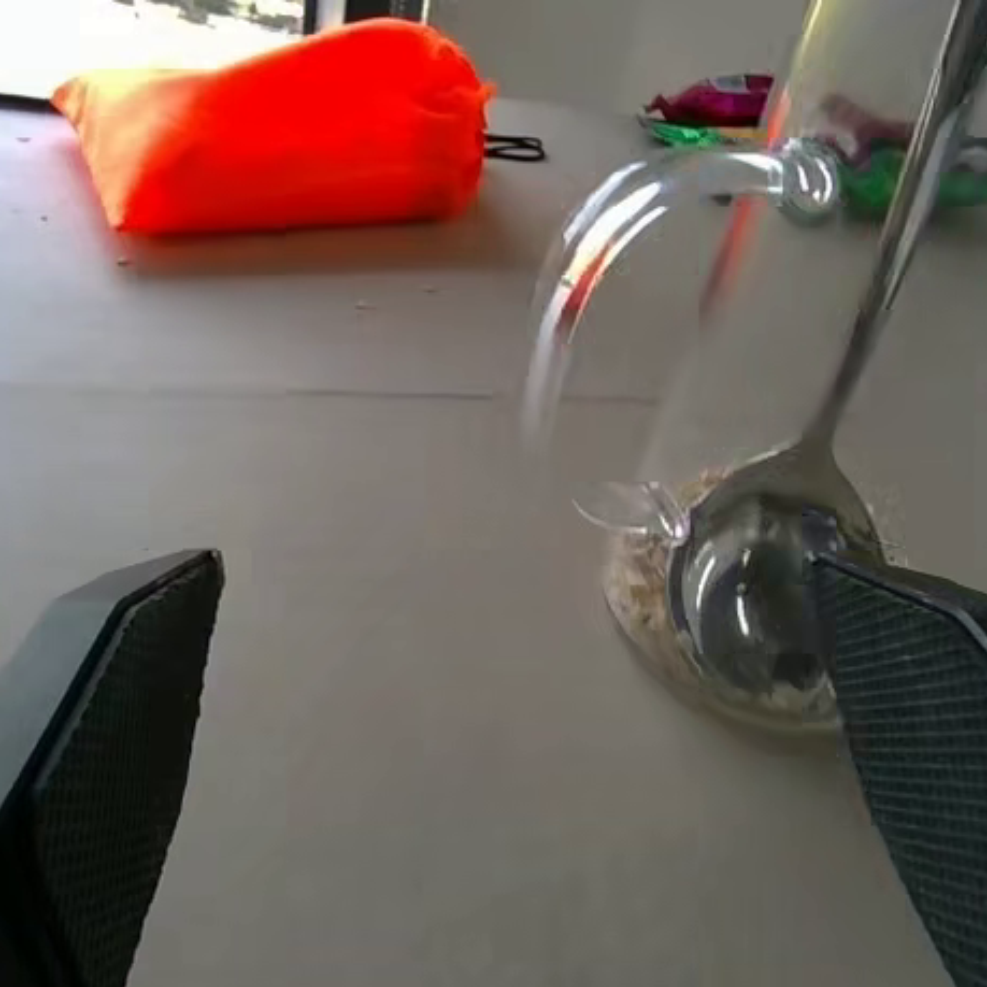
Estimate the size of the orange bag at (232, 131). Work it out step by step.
Physical span ≈ 16.5 cm
Opposite edges: (81, 142), (482, 113)
Apparent span = sqrt((482 - 81)^2 + (142 - 113)^2) = 402 px
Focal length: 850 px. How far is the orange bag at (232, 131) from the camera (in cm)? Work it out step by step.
Depth = focal length * physical span / apparent span = 850 * 16.5 / 402 = 34.9 cm
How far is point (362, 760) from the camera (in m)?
0.16
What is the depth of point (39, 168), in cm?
40.0
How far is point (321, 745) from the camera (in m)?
0.17
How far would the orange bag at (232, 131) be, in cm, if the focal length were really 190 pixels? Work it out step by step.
Depth = focal length * physical span / apparent span = 190 * 16.5 / 402 = 7.8 cm
